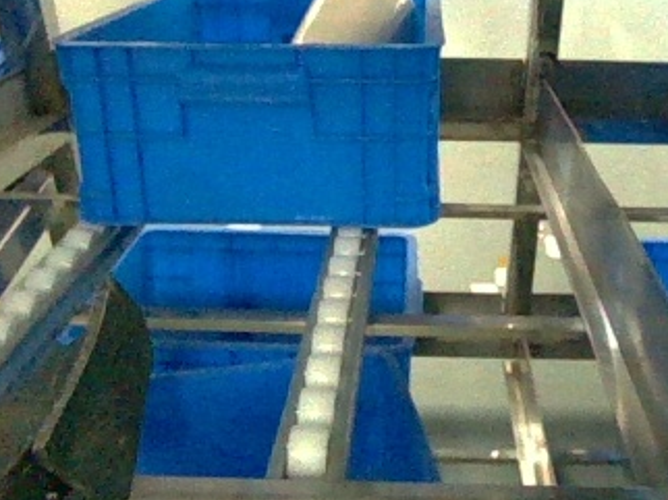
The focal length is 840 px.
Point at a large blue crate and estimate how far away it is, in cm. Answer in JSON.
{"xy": [210, 123], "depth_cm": 70.3}
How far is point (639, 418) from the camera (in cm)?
55.2
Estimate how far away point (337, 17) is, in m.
0.97
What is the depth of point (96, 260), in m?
0.73
